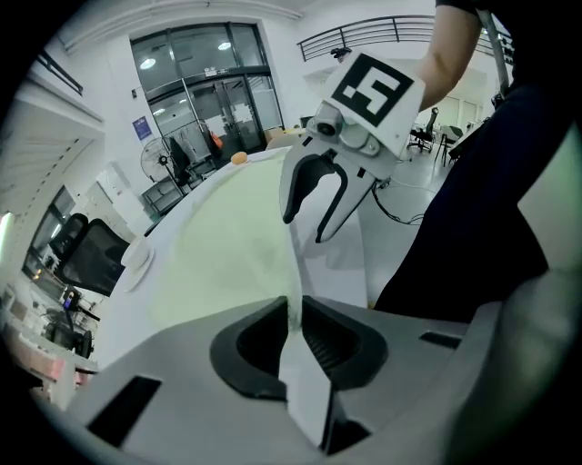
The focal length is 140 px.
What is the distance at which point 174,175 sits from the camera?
2.189 metres

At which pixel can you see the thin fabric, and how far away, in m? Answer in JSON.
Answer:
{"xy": [236, 246], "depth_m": 0.223}

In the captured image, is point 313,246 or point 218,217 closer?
point 313,246

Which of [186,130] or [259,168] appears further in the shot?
[186,130]

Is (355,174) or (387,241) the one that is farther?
(387,241)

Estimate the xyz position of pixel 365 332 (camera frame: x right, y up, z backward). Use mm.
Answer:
(34, -47, -50)

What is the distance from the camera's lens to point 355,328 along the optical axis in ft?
0.179

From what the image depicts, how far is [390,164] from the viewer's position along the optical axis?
10.5cm

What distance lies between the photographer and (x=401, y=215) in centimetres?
115.7

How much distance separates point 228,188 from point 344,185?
0.399 meters

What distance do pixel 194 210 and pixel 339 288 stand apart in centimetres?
45.0

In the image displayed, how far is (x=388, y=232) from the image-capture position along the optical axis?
1.067 meters

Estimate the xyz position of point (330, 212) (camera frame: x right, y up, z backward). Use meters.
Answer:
(0.043, 0.020, -0.146)

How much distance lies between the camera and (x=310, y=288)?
0.528 feet

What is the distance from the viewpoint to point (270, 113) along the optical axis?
3311 mm

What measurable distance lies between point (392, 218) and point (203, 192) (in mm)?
1512

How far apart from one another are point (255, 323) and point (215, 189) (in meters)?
0.506

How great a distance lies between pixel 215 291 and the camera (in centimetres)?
17.2
